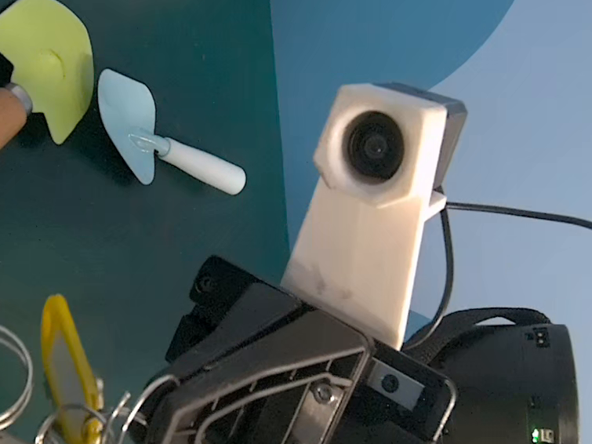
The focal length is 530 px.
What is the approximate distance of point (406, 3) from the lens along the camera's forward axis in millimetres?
704

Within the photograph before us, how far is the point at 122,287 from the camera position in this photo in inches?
14.34

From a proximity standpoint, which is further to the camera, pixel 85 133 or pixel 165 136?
pixel 165 136

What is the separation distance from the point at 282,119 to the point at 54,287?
19.26 inches

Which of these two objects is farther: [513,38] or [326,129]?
[513,38]

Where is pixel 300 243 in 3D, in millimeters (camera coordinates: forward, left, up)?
(198, 0, -9)

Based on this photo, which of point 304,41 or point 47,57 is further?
point 304,41

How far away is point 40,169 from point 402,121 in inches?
9.07

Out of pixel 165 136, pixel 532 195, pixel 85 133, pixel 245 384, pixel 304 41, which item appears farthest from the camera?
pixel 304 41

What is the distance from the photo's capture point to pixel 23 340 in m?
0.274

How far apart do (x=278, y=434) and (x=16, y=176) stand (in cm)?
21.9

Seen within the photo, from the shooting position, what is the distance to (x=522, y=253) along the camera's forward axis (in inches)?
26.07

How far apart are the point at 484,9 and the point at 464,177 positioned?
0.184 m

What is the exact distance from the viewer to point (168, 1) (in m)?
0.462

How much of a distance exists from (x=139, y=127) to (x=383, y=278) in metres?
0.267

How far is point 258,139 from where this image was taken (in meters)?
0.622

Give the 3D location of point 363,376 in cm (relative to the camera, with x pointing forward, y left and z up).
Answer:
(18.0, -2.1, -5.0)

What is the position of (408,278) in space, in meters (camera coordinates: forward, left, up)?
(0.182, -0.036, -0.019)

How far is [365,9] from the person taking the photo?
0.719 metres

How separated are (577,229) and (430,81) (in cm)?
23.0

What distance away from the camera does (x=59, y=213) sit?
0.312 m

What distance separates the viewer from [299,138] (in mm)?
735

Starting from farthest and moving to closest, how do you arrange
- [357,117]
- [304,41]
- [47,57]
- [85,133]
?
[304,41], [85,133], [47,57], [357,117]
